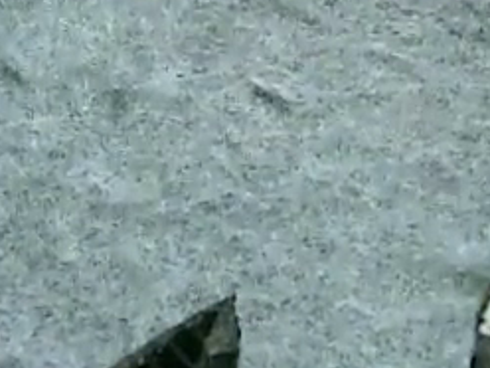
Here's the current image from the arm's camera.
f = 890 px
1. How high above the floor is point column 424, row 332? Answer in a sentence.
Its height is 0.000 meters.
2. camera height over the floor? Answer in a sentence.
It's 0.172 meters up.
